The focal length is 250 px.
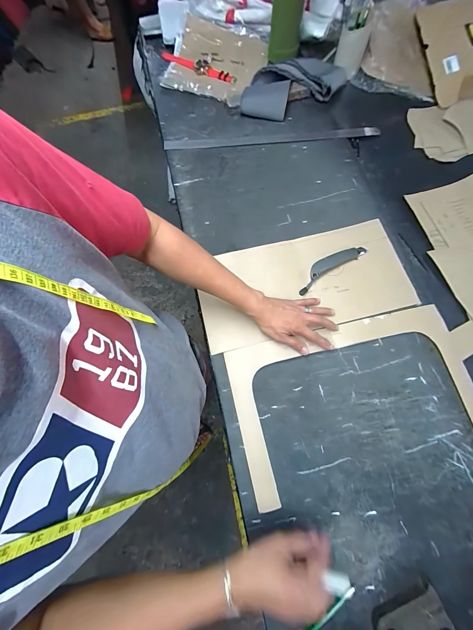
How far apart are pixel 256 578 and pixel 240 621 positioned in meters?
1.19

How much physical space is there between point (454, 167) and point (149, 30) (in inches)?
43.47

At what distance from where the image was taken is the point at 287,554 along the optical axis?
0.35 m

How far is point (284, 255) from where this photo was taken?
595 millimetres

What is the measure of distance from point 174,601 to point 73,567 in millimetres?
140

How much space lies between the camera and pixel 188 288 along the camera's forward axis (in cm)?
153.6

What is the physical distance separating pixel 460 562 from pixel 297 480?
29.1 centimetres

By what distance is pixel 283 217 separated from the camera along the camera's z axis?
0.64 metres

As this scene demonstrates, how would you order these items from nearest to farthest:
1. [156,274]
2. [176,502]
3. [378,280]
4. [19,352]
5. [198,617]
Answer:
[19,352]
[198,617]
[378,280]
[176,502]
[156,274]

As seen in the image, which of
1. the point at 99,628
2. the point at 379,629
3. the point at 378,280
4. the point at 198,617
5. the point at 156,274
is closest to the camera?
the point at 99,628

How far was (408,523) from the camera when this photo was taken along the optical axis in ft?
1.43

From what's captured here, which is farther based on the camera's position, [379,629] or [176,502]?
[176,502]

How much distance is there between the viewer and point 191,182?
672 mm

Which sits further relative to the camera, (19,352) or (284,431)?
(284,431)

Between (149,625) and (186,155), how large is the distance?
91.2cm

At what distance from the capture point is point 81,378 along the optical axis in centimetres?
21.7

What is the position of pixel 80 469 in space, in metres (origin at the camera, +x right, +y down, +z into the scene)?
(-0.140, 0.140, 0.223)

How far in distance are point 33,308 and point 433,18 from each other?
4.142 ft

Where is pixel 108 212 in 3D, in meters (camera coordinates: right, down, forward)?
(-0.143, -0.115, 0.279)

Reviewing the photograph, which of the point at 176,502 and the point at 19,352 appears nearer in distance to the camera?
the point at 19,352

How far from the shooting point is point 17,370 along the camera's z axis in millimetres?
168

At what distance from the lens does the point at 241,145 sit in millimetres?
713

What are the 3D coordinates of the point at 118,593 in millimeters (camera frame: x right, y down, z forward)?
(-146, 344, 306)
